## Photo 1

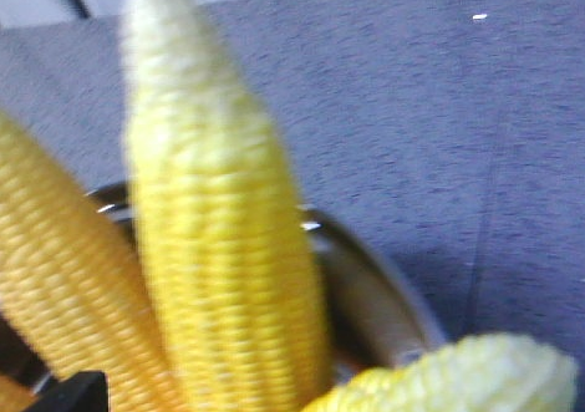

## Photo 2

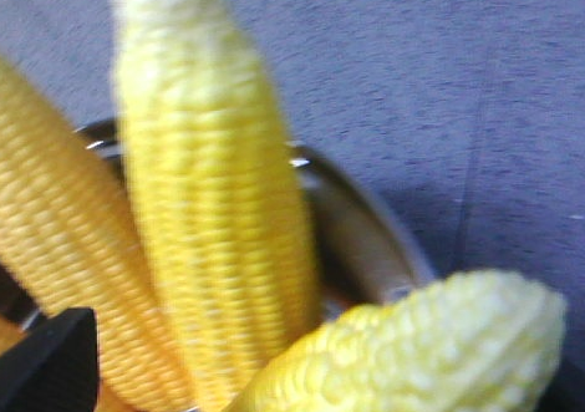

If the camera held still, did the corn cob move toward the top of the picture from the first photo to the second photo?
yes

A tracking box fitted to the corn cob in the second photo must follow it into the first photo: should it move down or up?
down

